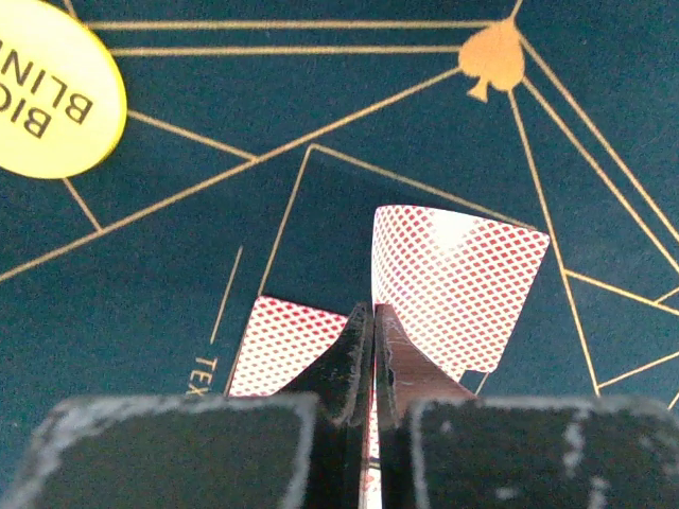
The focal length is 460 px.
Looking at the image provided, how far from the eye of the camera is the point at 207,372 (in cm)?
18.3

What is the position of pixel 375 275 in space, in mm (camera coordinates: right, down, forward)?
(13, 8, 166)

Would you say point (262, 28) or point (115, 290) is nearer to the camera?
point (262, 28)

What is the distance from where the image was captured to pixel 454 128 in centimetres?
15.1

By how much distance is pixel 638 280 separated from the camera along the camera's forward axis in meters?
0.172

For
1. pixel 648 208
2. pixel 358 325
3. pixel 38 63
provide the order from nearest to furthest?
1. pixel 358 325
2. pixel 38 63
3. pixel 648 208

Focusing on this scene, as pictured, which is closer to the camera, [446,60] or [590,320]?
[446,60]

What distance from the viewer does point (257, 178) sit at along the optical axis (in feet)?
0.512

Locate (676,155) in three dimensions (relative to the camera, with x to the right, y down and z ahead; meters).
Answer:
(0.122, -0.036, 0.153)

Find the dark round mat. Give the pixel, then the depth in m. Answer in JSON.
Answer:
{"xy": [608, 127], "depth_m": 0.150}

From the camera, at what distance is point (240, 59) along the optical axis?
0.143 meters

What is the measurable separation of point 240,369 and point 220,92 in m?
0.102

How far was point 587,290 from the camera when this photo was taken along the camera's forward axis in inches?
6.80

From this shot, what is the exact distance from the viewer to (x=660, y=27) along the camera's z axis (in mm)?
138

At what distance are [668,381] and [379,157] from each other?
165 millimetres

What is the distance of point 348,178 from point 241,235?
0.042m

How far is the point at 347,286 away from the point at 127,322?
82 mm

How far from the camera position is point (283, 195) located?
0.519 feet

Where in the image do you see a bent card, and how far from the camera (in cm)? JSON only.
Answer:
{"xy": [460, 280], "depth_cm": 16.7}
